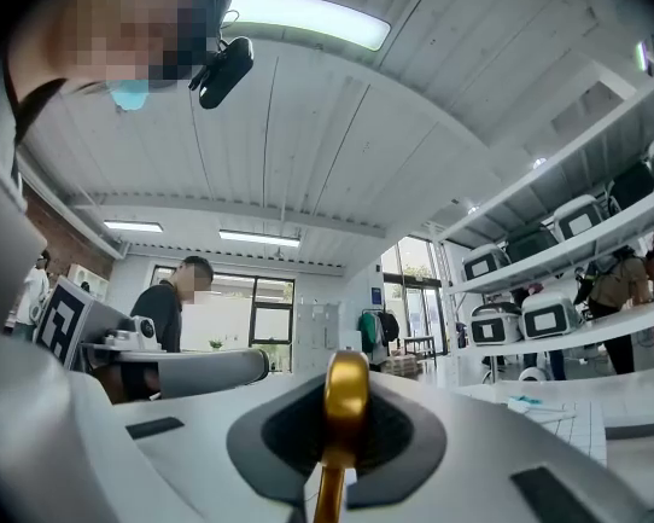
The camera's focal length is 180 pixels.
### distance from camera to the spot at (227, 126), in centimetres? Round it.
137 centimetres.

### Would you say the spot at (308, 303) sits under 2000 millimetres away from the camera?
No.

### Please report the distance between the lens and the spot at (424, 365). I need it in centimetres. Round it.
314 centimetres.

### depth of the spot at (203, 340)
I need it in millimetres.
3122 millimetres.

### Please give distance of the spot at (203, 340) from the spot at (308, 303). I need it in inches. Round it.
89 inches.

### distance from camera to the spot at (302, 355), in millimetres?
3053 millimetres.

